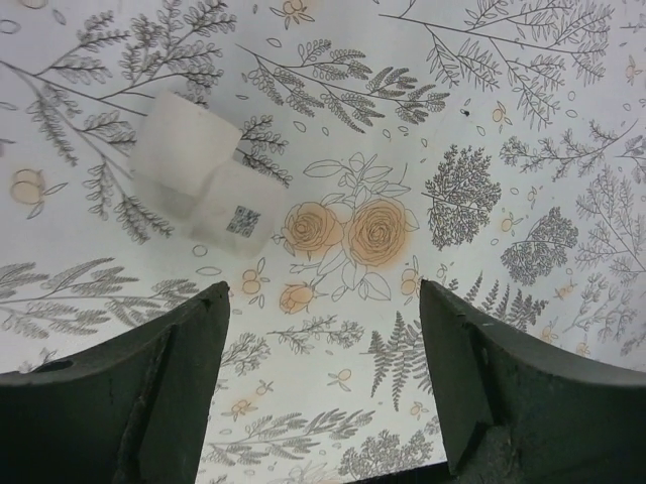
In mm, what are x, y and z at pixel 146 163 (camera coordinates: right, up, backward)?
(-71, 31, -153)

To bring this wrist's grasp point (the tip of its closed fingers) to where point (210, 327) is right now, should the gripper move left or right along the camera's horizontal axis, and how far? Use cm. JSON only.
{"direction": "left", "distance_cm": 3.8}

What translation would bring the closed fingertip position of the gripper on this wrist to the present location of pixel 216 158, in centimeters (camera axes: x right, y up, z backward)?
(-4.1, 5.2, -0.2)

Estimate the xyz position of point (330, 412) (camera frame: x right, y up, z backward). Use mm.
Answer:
(1, -107, -248)

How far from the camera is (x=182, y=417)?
0.348ft

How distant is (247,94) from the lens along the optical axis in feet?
0.56

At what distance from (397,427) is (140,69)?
0.863 feet

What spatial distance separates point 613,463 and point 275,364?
0.607 ft

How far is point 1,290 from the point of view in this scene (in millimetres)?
157

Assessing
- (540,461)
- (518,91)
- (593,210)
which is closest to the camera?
(540,461)

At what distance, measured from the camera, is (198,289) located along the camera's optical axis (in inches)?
7.46

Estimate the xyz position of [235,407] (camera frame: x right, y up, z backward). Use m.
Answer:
(-0.052, -0.091, -0.218)

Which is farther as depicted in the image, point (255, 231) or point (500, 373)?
point (255, 231)

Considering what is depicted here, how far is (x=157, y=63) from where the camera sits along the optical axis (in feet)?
0.51

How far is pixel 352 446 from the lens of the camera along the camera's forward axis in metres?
0.27

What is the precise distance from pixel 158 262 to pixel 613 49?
0.30 m

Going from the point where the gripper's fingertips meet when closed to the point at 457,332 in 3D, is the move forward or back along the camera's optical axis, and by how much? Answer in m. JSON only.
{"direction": "back", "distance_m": 0.047}

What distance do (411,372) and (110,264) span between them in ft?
0.64

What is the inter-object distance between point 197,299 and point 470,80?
0.18 metres

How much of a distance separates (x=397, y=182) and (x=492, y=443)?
6.04 inches

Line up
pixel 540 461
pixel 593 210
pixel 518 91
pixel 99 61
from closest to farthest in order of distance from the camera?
pixel 540 461, pixel 99 61, pixel 518 91, pixel 593 210

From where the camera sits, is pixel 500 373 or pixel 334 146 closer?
pixel 500 373

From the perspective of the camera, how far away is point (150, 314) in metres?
0.18

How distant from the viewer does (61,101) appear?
0.15 m

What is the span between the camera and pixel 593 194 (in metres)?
0.29

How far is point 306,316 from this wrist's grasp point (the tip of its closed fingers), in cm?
7.3

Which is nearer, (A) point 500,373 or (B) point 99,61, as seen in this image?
(A) point 500,373
